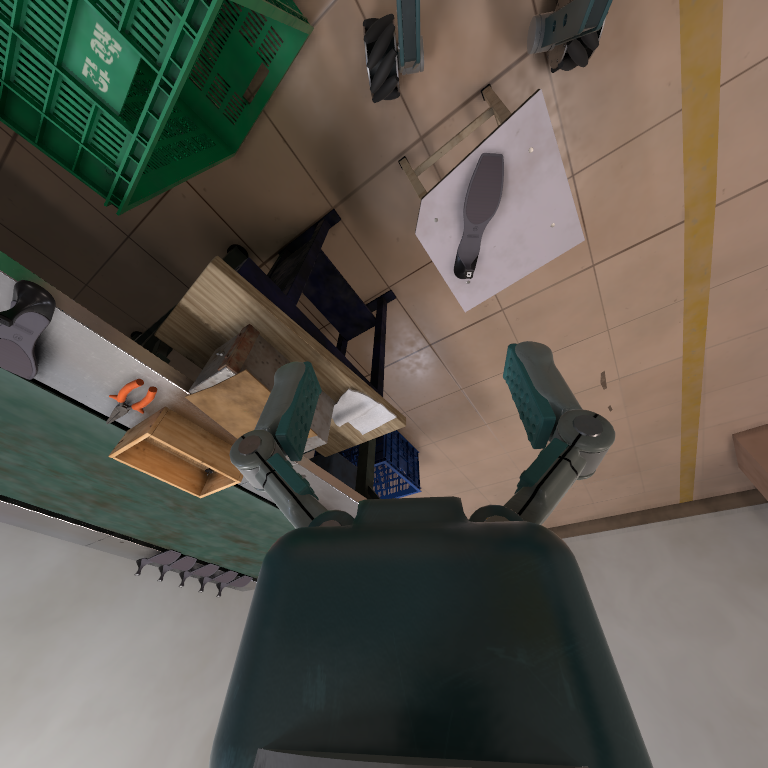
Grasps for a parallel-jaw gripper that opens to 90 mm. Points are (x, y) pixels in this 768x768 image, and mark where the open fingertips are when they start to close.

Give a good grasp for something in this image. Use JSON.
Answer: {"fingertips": [[456, 221], [490, 225]]}

